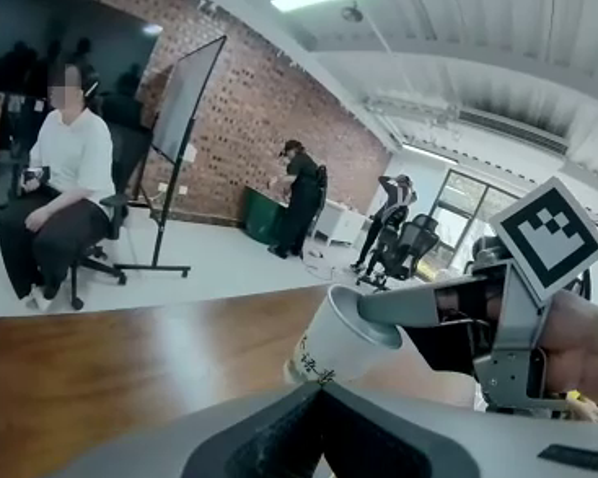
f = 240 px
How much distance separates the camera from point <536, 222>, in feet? 0.4 feet
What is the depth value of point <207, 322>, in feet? 1.5 feet
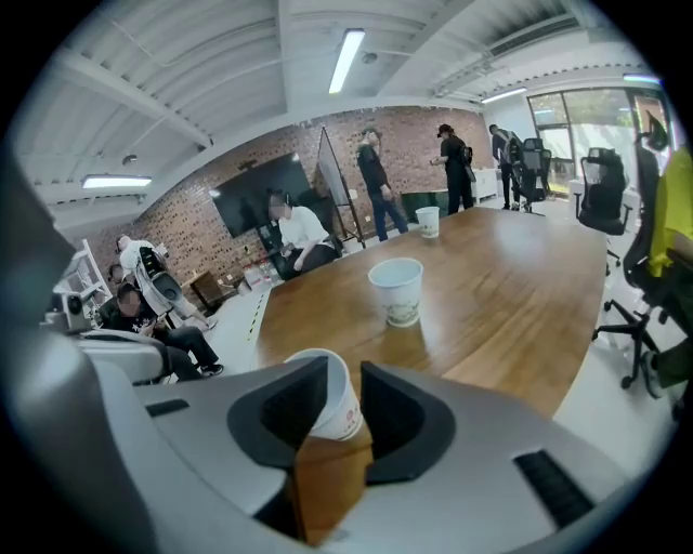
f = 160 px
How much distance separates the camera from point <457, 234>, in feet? 1.5 feet
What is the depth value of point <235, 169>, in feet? 7.1 feet
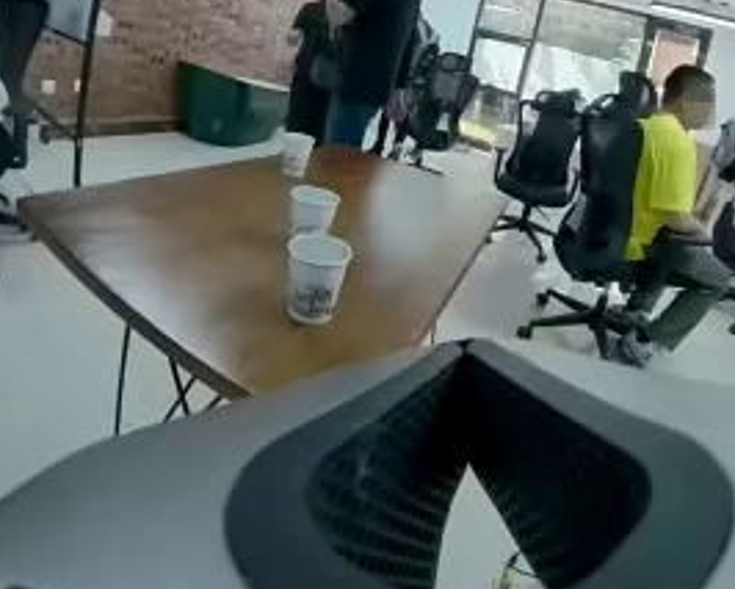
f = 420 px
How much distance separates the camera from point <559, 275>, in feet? 8.3 feet
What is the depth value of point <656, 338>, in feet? 5.6 feet
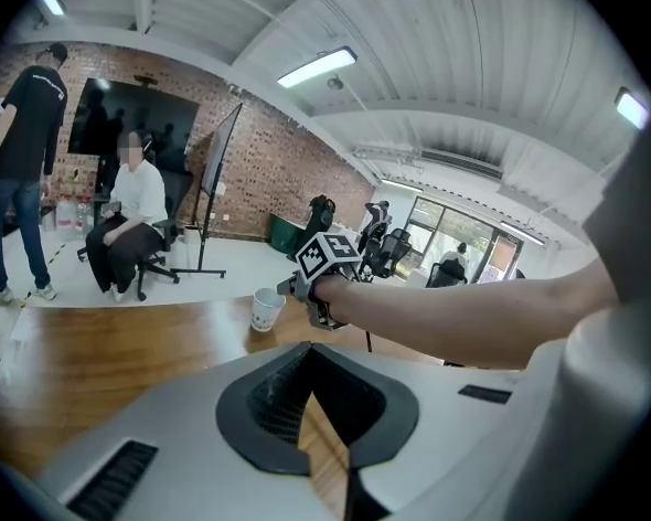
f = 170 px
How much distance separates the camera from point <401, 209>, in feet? 15.6 feet
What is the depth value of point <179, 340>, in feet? 0.8 feet
